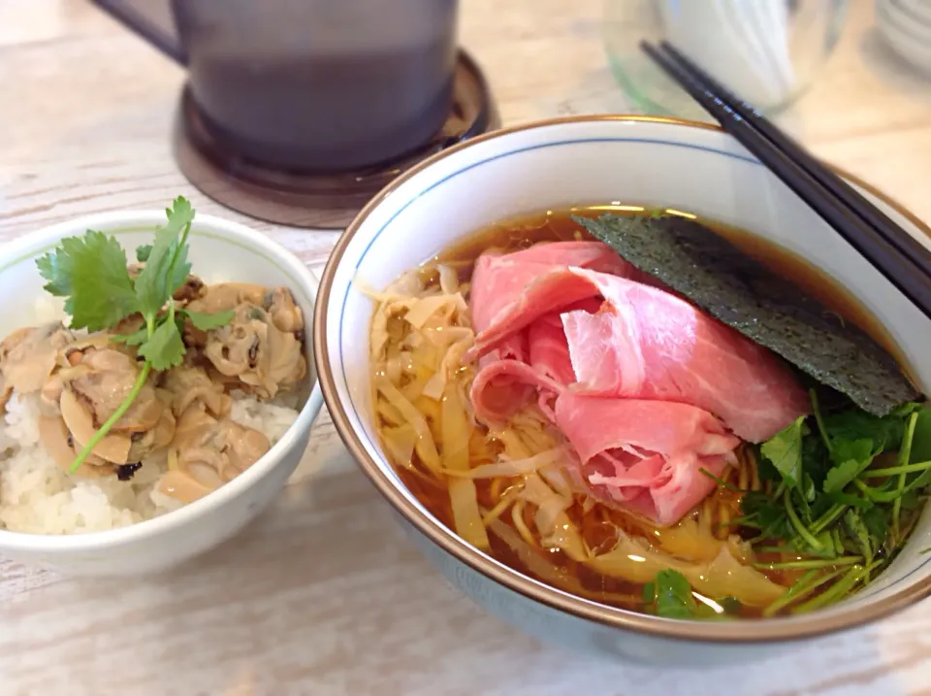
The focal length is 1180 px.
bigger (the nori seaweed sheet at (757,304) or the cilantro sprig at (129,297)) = the nori seaweed sheet
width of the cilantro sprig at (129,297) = 0.055 m
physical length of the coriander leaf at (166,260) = 0.036 m
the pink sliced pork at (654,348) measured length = 0.100 m
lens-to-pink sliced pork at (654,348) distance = 0.341 m
